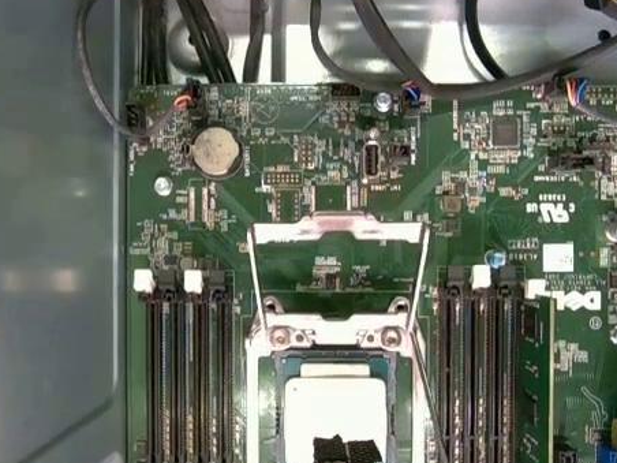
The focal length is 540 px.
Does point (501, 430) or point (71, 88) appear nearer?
point (71, 88)

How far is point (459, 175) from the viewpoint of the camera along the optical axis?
23.0cm

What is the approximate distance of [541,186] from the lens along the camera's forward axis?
228 millimetres

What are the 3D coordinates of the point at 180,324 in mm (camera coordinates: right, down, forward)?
(-54, 40, 228)

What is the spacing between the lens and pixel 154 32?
0.252m

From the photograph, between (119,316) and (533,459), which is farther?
(119,316)

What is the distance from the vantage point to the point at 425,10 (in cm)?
24.7

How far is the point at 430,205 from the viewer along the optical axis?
230 mm

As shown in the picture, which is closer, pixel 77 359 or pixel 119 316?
pixel 77 359

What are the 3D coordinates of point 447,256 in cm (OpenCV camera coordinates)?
(5.9, 1.1, 22.9)

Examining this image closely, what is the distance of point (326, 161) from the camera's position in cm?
23.3

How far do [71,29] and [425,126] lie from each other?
0.141m

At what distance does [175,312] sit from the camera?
22.8 centimetres

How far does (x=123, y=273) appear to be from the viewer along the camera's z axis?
0.231 metres

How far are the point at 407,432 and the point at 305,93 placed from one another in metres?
0.151

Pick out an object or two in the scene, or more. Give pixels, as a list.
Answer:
- cpu cover [339, 223]

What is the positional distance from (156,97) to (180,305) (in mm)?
91

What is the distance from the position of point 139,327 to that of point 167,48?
0.421ft
